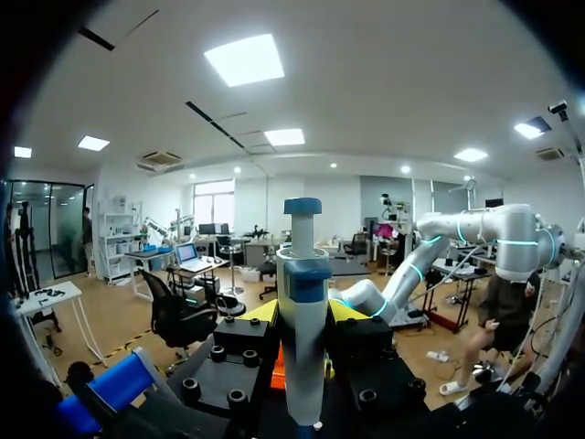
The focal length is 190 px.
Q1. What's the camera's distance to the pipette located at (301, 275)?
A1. That's 8.7 cm.

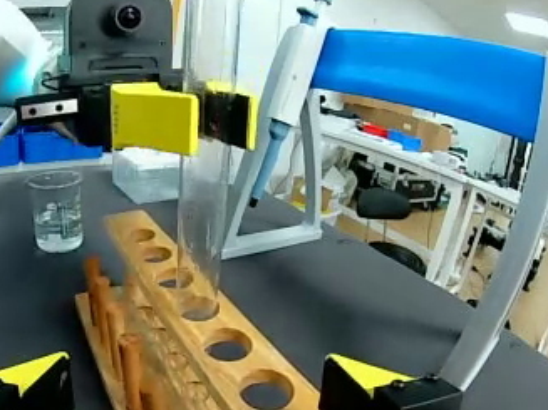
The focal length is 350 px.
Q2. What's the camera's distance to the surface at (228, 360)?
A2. That's 24.8 cm.

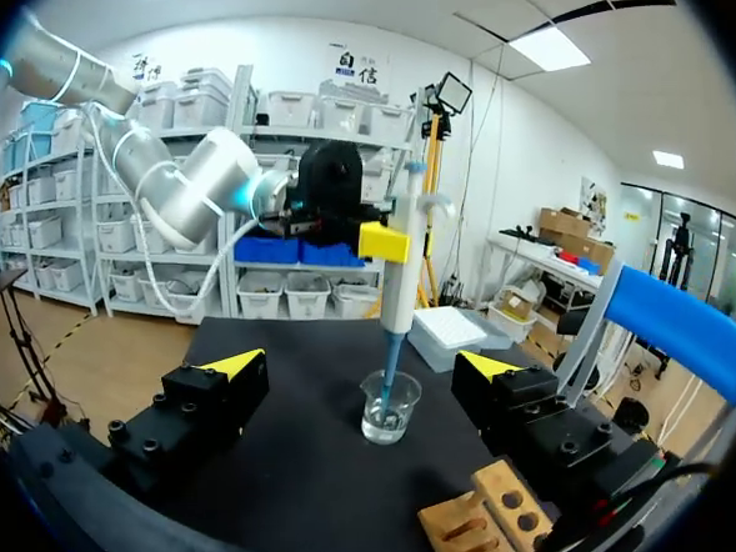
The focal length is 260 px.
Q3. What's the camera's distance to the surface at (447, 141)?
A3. That's 216.6 cm.

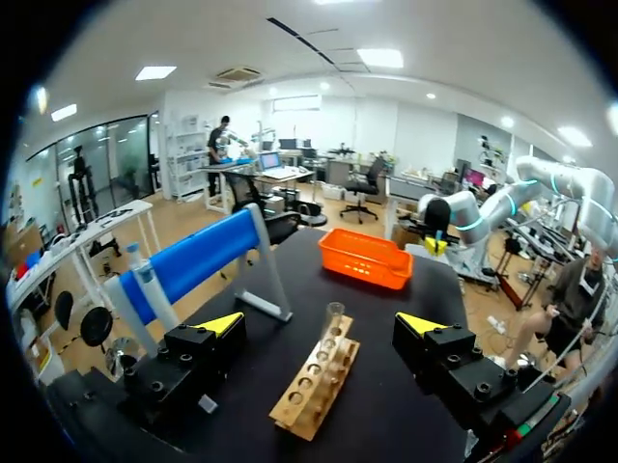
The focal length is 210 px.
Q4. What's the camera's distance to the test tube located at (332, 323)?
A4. That's 25.2 cm.

